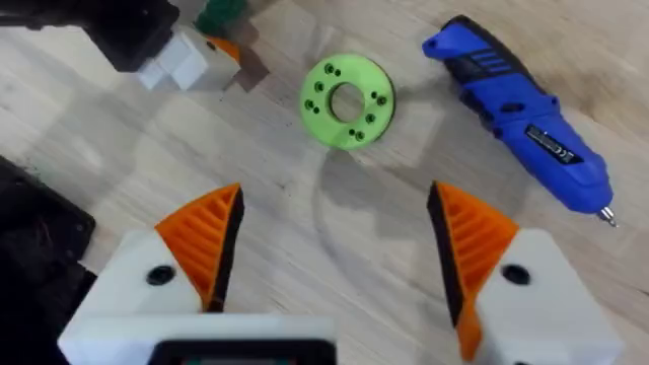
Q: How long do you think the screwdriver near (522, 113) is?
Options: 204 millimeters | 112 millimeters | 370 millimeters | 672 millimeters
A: 204 millimeters
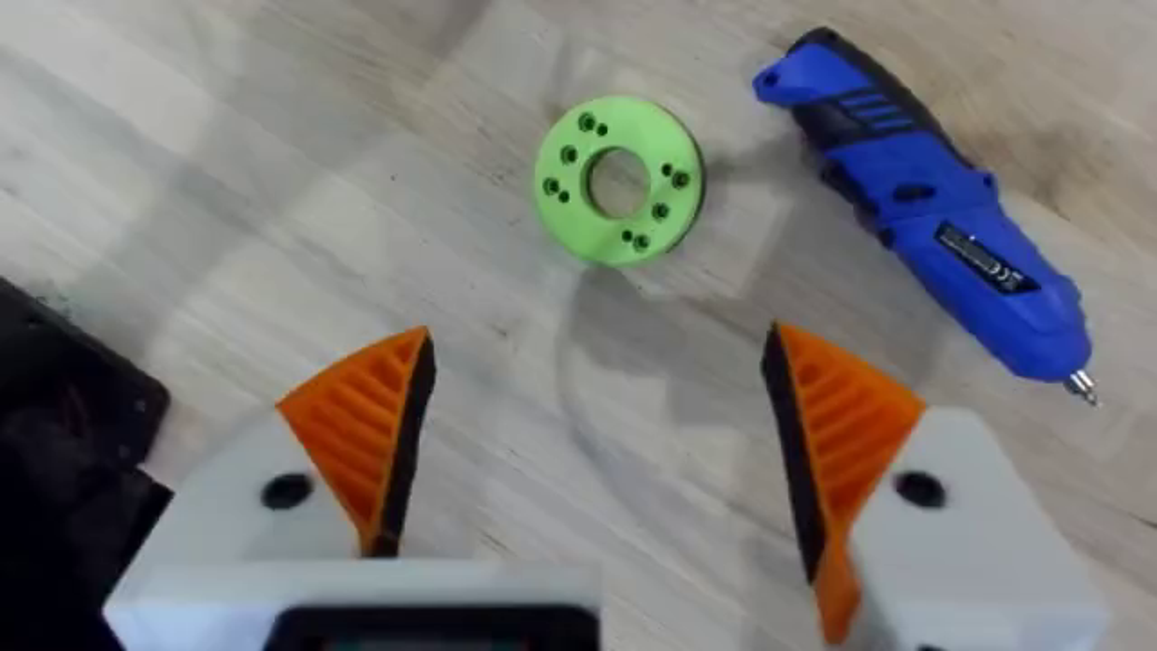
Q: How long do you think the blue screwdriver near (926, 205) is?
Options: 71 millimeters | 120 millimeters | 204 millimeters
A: 204 millimeters
